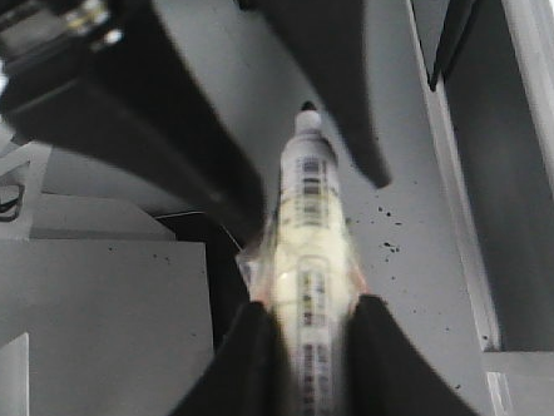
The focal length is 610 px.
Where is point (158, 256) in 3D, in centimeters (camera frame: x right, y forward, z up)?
(-15.4, 81.5, -6.2)

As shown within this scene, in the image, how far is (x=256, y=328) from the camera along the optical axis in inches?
4.01

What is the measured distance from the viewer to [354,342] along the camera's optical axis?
0.101m

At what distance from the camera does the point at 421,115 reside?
3.799 feet

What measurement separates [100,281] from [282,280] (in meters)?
0.595

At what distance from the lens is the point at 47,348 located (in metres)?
0.578

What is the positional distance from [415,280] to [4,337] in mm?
766

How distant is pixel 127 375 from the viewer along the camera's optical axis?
692 millimetres

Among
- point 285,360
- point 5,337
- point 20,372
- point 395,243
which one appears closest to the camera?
point 285,360

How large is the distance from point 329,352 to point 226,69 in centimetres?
117.1

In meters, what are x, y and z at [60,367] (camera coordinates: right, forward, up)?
(-0.199, 0.591, -0.147)

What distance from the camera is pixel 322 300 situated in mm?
111

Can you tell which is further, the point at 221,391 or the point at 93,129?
the point at 93,129

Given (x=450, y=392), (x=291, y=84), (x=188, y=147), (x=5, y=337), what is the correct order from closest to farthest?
1. (x=450, y=392)
2. (x=188, y=147)
3. (x=5, y=337)
4. (x=291, y=84)

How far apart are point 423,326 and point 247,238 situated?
97.9 centimetres

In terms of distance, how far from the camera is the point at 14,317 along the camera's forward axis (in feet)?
1.735

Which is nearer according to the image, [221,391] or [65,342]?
[221,391]

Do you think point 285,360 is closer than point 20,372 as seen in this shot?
Yes

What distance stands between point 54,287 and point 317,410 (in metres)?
0.556

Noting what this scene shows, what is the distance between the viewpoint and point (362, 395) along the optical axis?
3.67 inches

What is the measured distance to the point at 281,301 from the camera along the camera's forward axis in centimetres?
11.3

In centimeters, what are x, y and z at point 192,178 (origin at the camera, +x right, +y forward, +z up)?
(-1.8, 13.3, 0.6)

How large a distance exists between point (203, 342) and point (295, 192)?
0.791 meters
